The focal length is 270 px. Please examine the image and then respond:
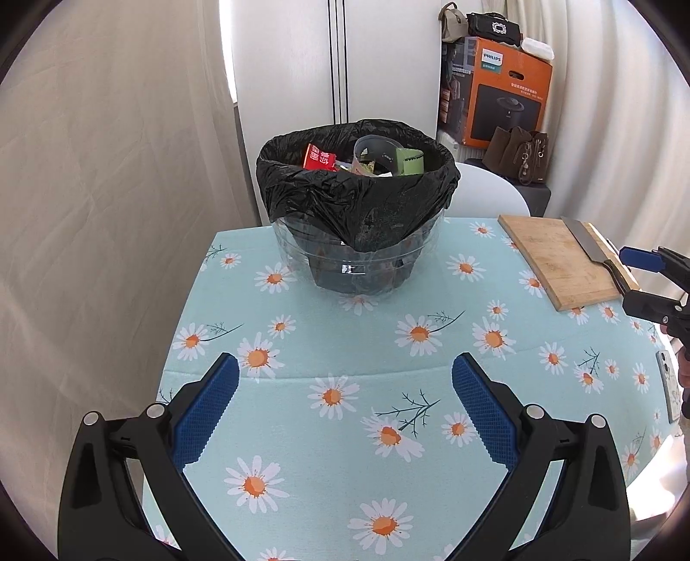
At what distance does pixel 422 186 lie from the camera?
0.23 metres

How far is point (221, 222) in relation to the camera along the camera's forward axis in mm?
946

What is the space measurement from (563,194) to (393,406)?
1215 mm

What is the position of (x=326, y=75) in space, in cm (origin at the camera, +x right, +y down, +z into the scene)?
(-8.2, -94.8, 96.2)

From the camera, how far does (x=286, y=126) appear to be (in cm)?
113.6

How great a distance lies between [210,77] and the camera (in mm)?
706

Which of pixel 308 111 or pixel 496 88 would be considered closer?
pixel 496 88

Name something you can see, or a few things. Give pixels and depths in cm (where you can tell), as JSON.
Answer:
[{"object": "red packet", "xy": [318, 156], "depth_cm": 38.1}, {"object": "trash bin", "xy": [358, 202], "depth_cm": 22.2}, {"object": "tabletop", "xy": [345, 388], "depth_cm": 27.8}, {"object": "green carton", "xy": [408, 159], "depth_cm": 32.2}, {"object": "clear plastic cup", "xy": [374, 148]}]

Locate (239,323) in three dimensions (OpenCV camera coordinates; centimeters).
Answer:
(-14.3, 5.8, 34.2)

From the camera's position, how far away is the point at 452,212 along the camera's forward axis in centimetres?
56.4

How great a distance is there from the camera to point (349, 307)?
0.36 meters

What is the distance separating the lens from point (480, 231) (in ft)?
1.56

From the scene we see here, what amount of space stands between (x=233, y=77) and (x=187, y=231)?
33.52 inches

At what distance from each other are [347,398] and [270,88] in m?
1.30

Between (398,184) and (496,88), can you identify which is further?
(496,88)

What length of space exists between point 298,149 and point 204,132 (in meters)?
0.65

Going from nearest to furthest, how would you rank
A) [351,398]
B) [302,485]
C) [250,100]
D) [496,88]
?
[302,485] → [351,398] → [496,88] → [250,100]

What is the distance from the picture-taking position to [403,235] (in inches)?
10.28
